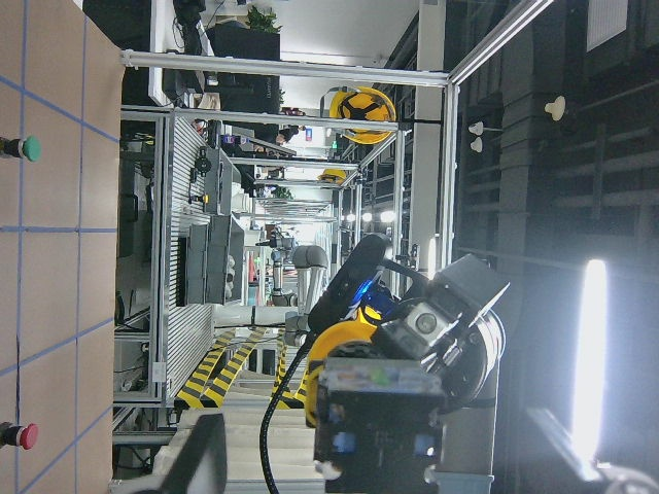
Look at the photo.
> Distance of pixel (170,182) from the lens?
About 71.0 inches
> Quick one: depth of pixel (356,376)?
About 9.4 inches
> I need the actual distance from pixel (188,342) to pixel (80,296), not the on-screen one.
About 45.4 inches
